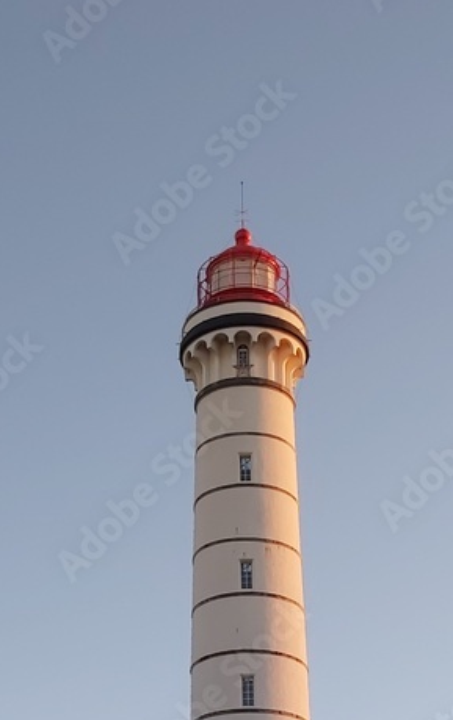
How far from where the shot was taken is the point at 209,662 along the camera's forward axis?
104 ft

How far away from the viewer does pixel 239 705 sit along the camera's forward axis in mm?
30918

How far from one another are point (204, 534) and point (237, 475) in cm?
150

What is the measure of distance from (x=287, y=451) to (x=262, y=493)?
149 centimetres

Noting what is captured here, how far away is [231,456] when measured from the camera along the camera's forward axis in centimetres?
3401

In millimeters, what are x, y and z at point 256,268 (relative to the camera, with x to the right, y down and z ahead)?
(719, -2185, 37512)

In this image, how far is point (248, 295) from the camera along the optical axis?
35728 millimetres

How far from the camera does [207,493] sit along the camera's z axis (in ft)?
111

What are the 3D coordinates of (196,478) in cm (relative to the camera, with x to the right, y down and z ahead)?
(-66, 263, 3445)

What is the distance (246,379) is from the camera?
34.9m

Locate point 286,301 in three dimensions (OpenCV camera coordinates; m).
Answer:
(1.40, -1.37, 36.71)

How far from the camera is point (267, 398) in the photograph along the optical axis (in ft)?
114

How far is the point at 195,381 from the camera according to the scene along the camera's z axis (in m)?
36.2

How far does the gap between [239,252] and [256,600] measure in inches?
374

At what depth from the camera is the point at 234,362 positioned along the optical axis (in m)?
35.3
